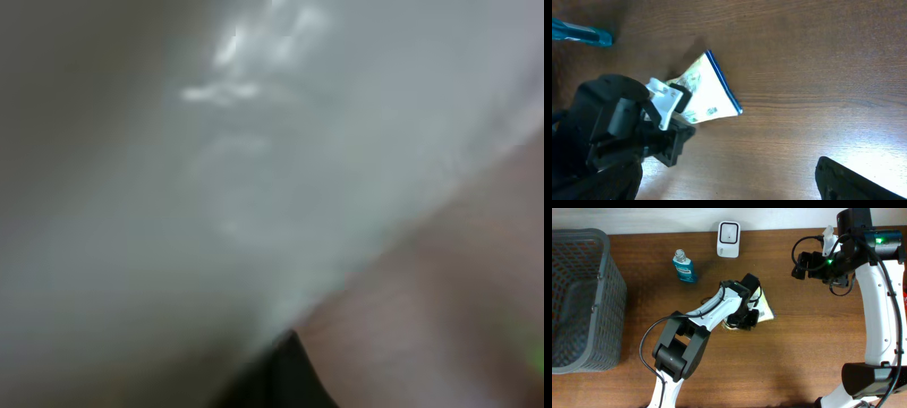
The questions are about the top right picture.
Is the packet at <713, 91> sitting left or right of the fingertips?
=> From what I can see, left.
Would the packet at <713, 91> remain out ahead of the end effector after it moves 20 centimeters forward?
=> Yes
